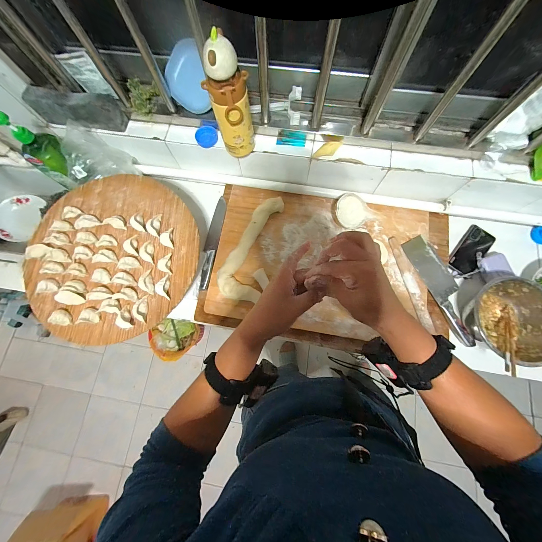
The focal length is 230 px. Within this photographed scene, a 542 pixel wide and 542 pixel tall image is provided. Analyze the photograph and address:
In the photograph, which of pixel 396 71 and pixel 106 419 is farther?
pixel 106 419

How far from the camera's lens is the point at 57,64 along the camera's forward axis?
501mm

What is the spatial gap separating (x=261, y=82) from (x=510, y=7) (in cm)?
39.0

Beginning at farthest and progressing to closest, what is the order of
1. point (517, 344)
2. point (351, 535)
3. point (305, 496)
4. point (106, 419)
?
point (106, 419)
point (517, 344)
point (305, 496)
point (351, 535)

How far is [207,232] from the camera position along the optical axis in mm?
701

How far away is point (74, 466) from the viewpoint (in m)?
1.198

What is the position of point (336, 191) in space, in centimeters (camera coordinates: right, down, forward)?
(19.1, -23.1, 66.2)

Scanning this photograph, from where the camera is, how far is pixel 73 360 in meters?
1.292

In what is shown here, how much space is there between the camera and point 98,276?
540 millimetres

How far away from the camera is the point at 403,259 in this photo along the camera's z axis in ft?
1.997

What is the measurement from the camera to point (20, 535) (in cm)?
88.5

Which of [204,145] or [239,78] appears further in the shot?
[204,145]

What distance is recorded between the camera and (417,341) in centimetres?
26.0

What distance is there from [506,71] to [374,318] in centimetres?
62.6

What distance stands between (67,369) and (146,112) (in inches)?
57.21

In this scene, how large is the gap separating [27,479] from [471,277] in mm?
2154

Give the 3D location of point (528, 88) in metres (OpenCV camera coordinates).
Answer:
(0.466, -0.330, 0.413)

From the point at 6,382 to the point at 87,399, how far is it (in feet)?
1.417

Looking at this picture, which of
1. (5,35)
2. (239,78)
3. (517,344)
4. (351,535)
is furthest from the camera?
(517,344)

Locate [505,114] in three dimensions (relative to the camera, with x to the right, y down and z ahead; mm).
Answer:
(467, -313, 455)

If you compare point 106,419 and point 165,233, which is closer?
point 165,233

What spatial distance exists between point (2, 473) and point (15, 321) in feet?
2.437

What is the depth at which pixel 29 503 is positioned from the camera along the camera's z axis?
3.752 feet
